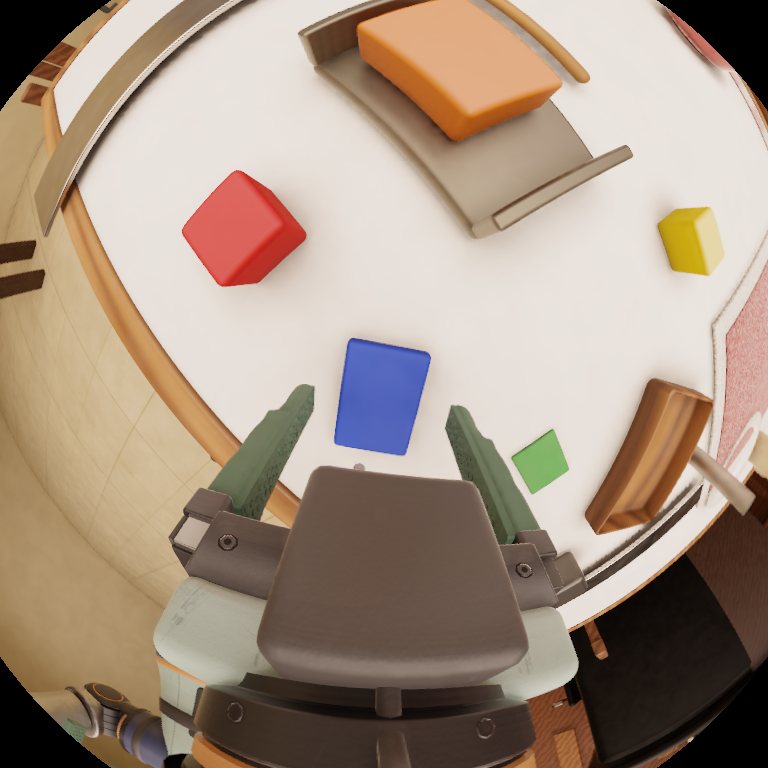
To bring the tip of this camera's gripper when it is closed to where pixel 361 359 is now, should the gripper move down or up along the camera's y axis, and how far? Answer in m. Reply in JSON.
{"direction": "up", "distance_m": 0.030}

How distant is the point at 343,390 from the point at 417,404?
50 millimetres

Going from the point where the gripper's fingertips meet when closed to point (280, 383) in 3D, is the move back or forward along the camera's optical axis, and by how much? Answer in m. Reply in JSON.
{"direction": "forward", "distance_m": 0.031}

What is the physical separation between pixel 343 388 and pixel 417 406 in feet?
0.17

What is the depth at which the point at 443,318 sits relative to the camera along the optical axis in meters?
0.18

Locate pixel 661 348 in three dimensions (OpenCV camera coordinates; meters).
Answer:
(0.270, -0.035, 0.181)

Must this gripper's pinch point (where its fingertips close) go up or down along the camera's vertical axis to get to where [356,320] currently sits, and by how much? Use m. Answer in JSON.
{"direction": "up", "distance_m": 0.056}

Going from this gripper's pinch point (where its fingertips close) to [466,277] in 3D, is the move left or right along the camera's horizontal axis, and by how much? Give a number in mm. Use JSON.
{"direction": "right", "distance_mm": 55}

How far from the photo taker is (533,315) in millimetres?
178

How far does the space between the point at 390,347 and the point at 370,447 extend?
7.5 centimetres

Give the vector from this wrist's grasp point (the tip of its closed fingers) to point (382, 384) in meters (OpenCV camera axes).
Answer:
(0.000, -0.014, 0.017)

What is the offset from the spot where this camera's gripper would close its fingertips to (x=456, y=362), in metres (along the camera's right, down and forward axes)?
(0.051, -0.029, 0.024)

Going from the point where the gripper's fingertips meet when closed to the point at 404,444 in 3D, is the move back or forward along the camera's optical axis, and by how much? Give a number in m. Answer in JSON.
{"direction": "forward", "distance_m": 0.034}

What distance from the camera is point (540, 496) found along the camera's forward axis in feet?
0.78

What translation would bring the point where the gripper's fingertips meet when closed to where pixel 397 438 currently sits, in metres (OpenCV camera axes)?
(0.011, 0.025, 0.032)

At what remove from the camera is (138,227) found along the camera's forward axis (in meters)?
0.15

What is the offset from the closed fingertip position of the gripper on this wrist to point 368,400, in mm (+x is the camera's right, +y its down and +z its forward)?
(-9, -3, 21)

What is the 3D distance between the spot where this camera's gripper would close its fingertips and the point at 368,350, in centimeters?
3.7

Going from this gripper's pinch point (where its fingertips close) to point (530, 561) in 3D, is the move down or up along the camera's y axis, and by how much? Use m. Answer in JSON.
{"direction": "down", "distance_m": 0.029}

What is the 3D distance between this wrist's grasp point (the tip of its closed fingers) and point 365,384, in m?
0.03
